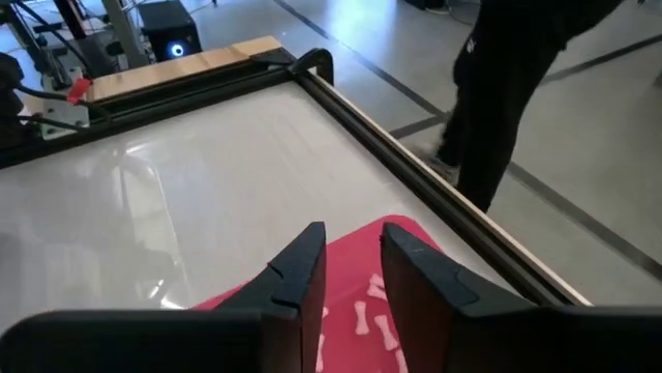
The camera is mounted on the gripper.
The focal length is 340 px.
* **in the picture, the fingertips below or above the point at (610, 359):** above
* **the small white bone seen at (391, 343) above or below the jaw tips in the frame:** below
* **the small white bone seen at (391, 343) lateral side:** right
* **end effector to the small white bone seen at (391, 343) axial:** 8.8 cm
